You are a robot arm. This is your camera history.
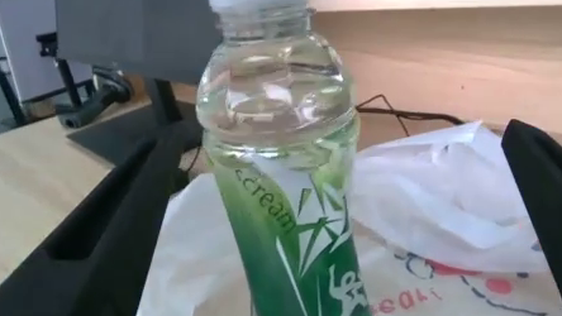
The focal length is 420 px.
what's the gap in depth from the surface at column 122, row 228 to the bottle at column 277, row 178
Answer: about 75 mm
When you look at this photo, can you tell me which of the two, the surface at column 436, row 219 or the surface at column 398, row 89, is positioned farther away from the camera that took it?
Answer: the surface at column 398, row 89
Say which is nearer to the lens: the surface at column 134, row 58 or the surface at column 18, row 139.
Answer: the surface at column 134, row 58
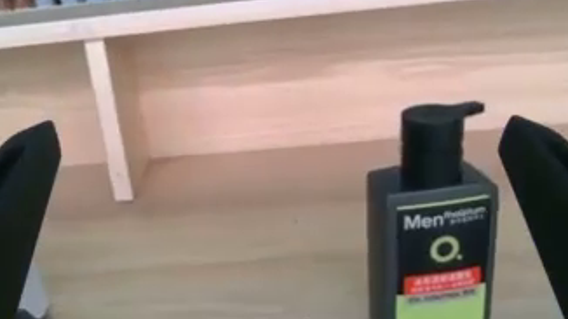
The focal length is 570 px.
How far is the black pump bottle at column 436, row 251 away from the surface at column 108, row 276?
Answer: about 275 mm
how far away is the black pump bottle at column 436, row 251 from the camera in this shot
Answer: about 335 mm
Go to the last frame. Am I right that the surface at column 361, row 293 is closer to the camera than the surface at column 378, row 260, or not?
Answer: no
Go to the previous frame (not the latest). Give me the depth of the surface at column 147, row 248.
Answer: about 98 mm
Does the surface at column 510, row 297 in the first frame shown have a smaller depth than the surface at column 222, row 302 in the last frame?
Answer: yes
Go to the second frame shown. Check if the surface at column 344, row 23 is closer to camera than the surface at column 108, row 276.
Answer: no
